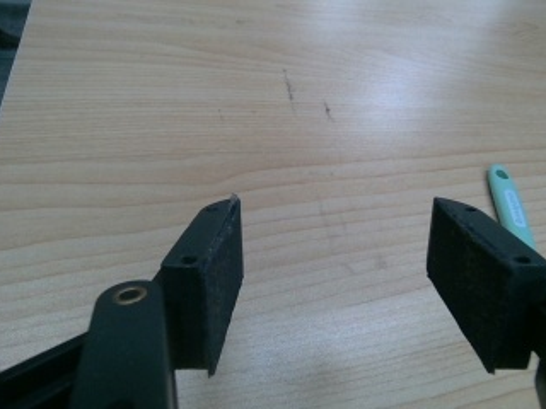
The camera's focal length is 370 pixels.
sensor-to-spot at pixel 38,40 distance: 218mm.
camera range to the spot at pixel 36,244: 149mm.
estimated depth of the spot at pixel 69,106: 192mm.
